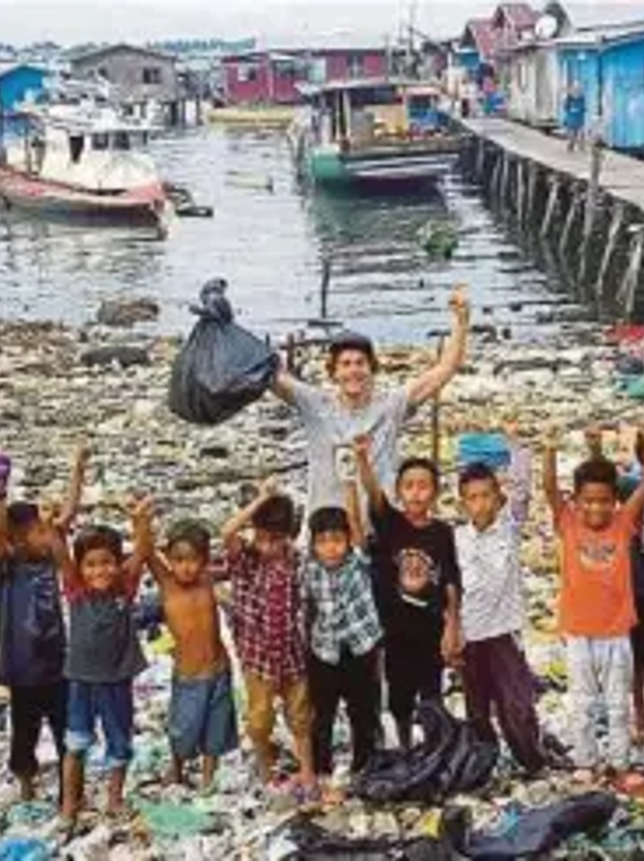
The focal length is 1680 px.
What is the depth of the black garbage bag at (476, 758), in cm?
580.1
